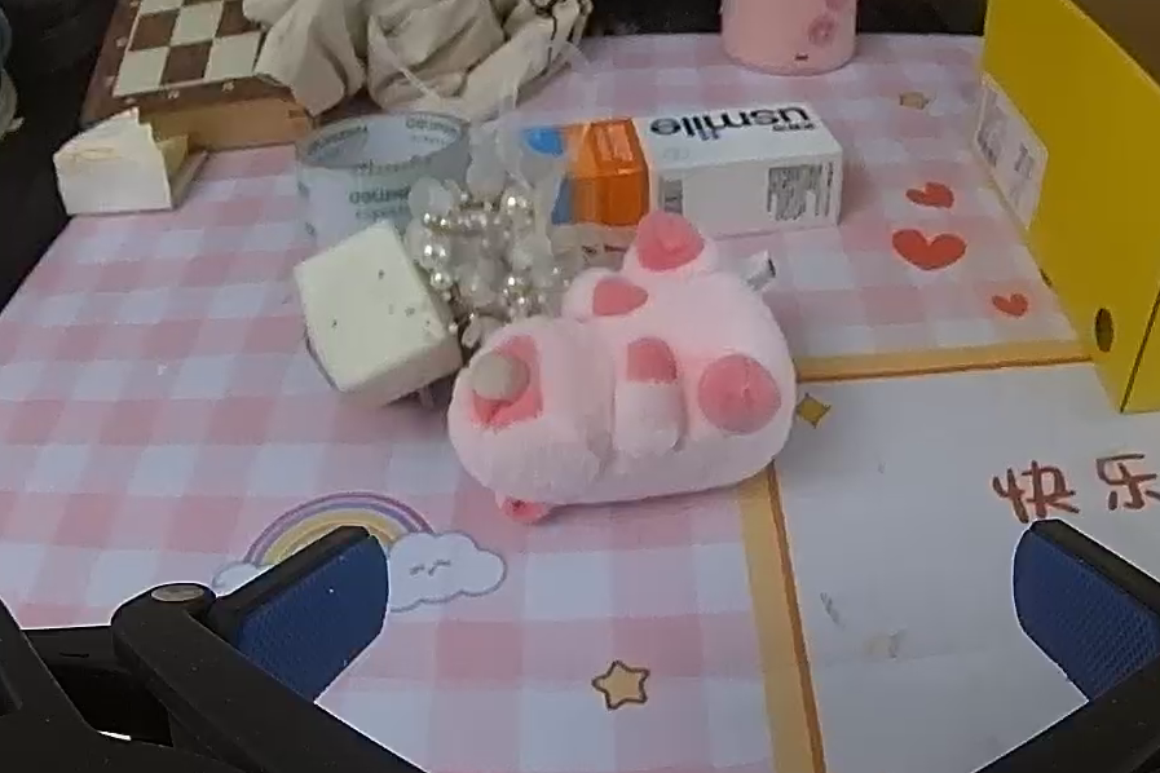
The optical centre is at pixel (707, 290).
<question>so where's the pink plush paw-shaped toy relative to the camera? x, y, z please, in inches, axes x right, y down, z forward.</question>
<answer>(-0.5, 0.9, 10.8)</answer>
